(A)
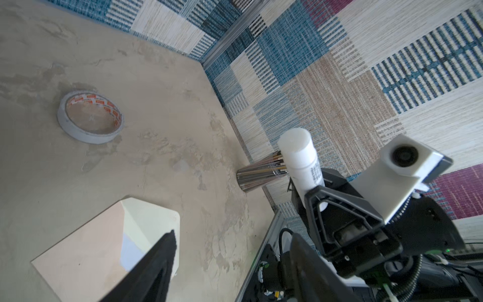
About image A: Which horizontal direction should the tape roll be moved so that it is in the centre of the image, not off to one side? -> Right
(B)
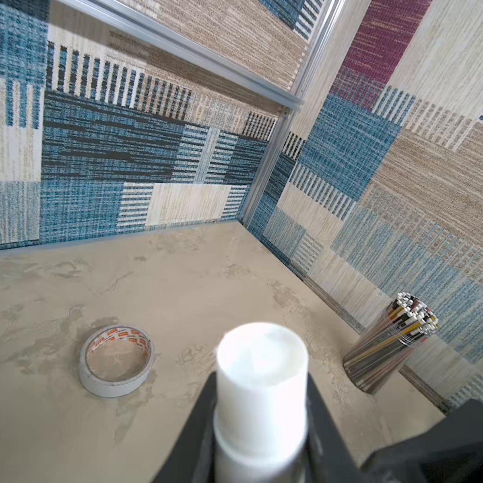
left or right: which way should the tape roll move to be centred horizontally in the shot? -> Right
